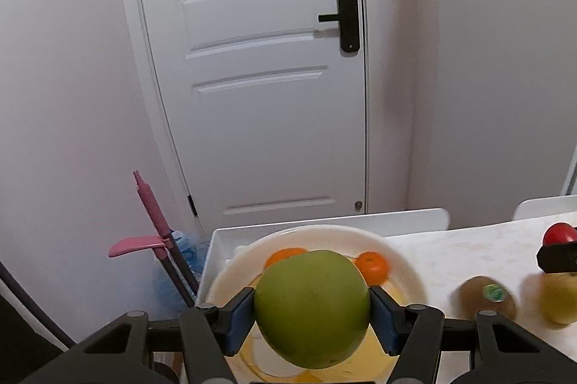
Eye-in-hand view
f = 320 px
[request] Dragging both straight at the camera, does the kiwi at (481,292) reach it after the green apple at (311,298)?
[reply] Yes
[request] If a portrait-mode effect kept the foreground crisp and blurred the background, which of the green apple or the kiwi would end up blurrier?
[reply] The kiwi
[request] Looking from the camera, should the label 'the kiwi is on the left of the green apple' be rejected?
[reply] Yes
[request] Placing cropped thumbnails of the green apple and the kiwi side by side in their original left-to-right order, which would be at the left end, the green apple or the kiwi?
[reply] The green apple
